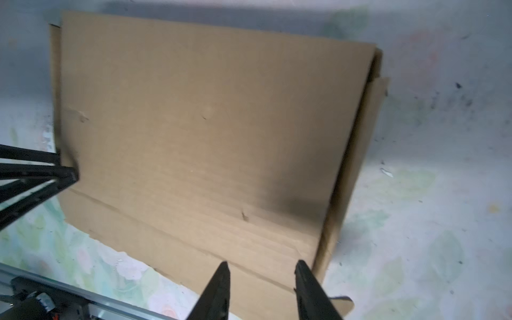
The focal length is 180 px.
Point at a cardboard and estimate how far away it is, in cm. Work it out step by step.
Position in the image: (207, 124)
Opposite edges: (193, 290), (222, 27)
Apparent span = sqrt((222 - 193)**2 + (290 - 27)**2) = 265 px
True span ~ 20.3 cm
Distance = focal length * true span / apparent span = 180 * 20.3 / 265 = 13.8 cm
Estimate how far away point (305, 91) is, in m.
0.114
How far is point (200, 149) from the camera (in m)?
0.141
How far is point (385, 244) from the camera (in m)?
0.172
